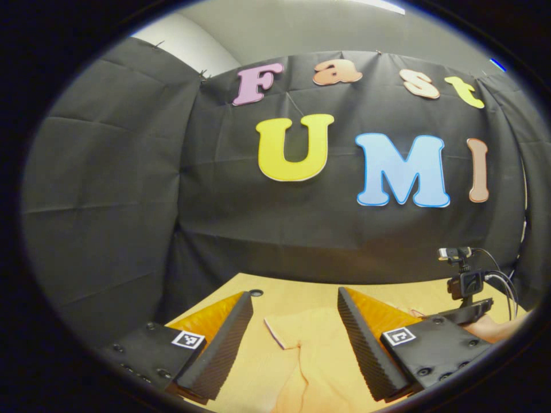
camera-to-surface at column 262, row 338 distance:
37 cm
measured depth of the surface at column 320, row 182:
72 cm
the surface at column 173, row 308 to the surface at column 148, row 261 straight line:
38 cm
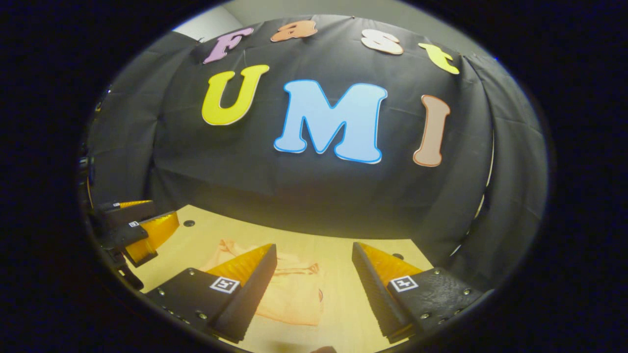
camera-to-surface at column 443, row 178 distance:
47 cm
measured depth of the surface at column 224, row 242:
43 cm
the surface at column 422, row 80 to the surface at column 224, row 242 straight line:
98 cm
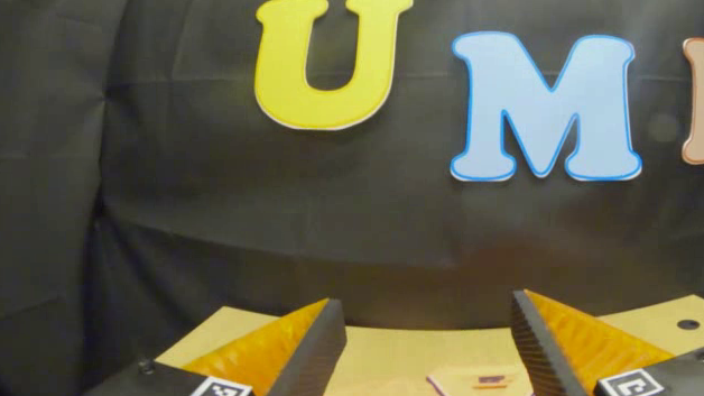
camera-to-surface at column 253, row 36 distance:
77 cm
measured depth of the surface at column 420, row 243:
71 cm
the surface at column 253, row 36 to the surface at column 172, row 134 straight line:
34 cm
